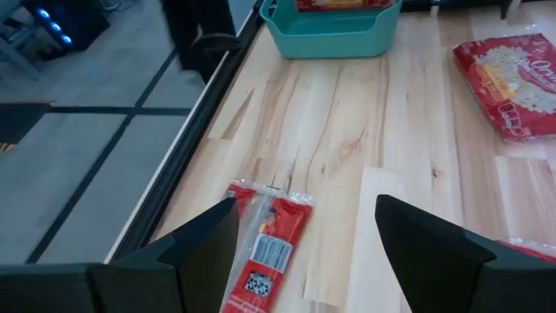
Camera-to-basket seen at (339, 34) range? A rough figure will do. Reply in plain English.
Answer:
That's 40 cm.
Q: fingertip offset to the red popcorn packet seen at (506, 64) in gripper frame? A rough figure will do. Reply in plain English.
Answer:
26 cm to the right, 5 cm up and 26 cm forward from the fingertips.
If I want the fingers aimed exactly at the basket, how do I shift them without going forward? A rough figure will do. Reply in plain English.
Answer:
Jog 7 cm to the right and 9 cm up.
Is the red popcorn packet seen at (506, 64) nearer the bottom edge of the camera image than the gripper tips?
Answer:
No.
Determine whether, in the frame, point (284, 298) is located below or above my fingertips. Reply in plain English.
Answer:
In the frame, point (284, 298) is below the fingertips.
